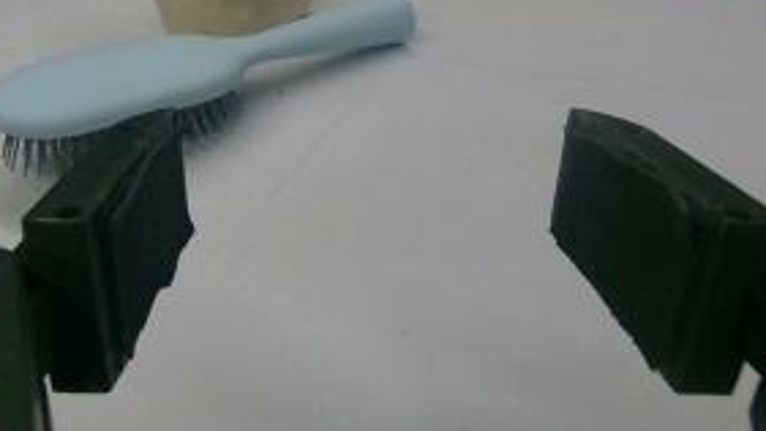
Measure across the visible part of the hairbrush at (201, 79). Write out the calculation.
True span: about 5.2 cm
Opposite edges: (192, 35), (213, 137)
Apparent span = sqrt((213 - 192)^2 + (137 - 35)^2) = 104 px
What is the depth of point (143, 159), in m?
0.09
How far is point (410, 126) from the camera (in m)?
0.28
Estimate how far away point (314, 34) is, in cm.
31.3
